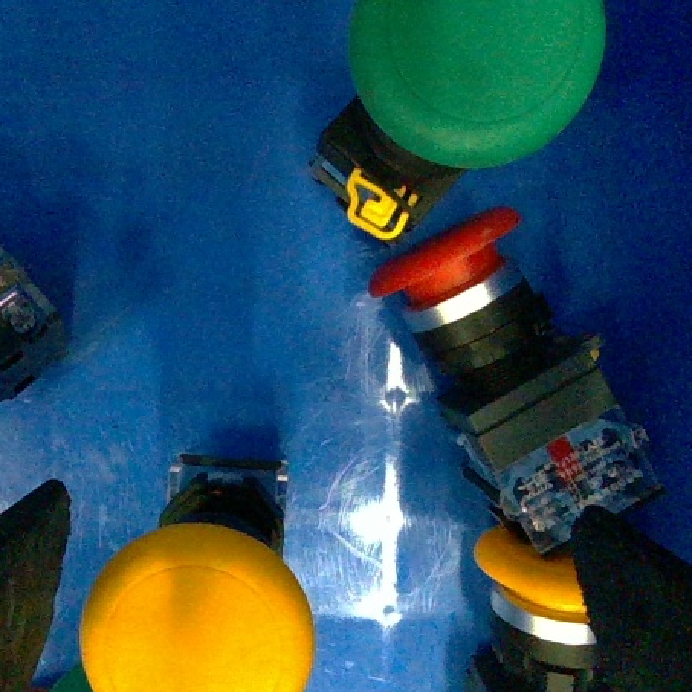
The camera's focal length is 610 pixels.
1. If the round domed yellow cap located at (541, 584) were moved to exactly where the green button located at (472, 83) is, would it look bigger in the photo?
A. no
B. yes
B. yes
2. If the items were listed from top to bottom as they appear in the image, would the green button located at (472, 83) come before the round domed yellow cap located at (541, 584)?
A. yes
B. no
A. yes
3. To spot the round domed yellow cap located at (541, 584) near the beginning of an edge-to-edge sweep of the photo, should the sweep begin at the left or right edge?
A. right
B. left
A. right
